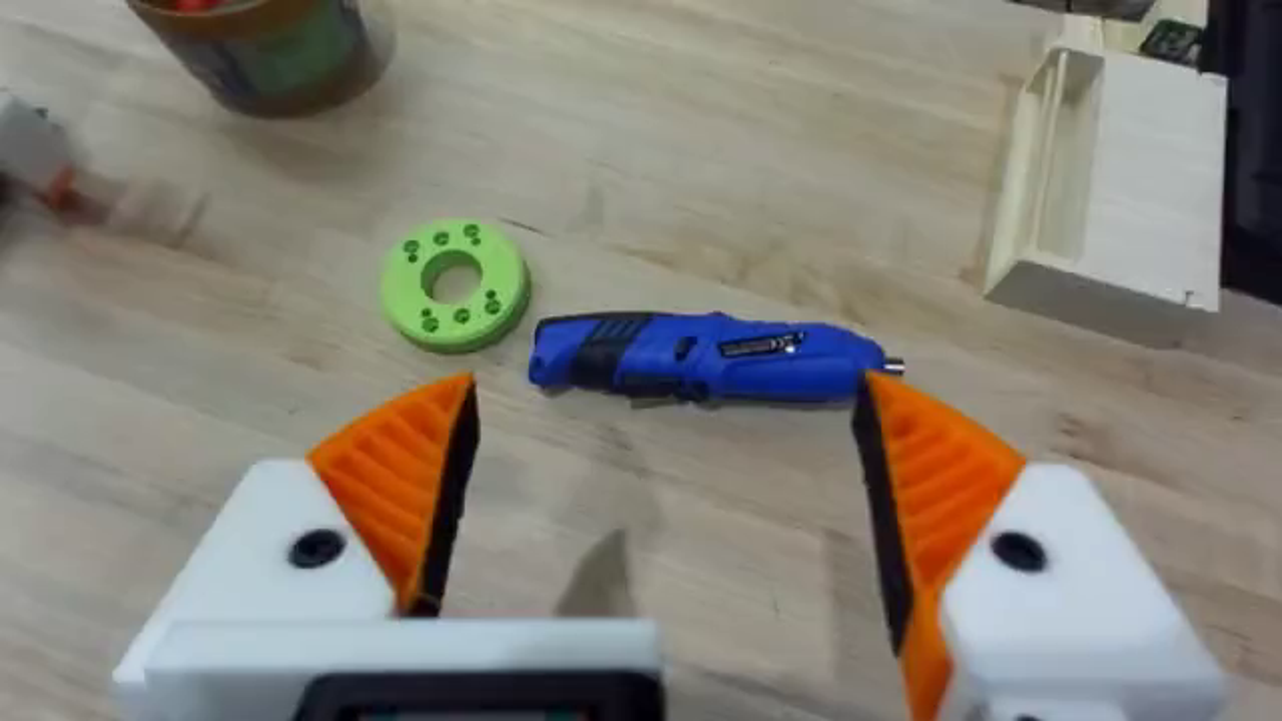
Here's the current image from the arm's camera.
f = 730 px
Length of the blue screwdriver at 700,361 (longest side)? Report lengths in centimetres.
21.6 centimetres
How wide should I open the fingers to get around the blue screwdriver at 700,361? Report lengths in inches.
2.0 inches
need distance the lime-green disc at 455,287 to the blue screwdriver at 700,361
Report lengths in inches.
6.7 inches
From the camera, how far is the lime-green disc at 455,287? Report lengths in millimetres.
471 millimetres
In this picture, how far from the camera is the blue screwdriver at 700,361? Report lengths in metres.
0.410 metres
